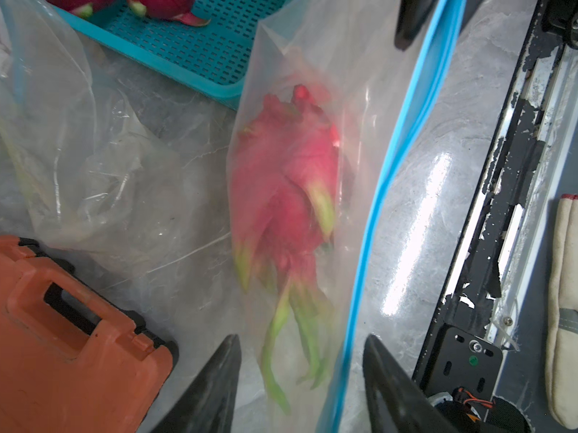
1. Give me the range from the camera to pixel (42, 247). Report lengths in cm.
35.3 cm
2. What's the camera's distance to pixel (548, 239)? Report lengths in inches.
11.5 in
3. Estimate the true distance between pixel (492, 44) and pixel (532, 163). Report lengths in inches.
6.8 in
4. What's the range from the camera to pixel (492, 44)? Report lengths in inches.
13.2 in
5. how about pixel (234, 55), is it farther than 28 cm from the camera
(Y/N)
Y
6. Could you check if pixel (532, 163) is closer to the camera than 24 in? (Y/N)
Y
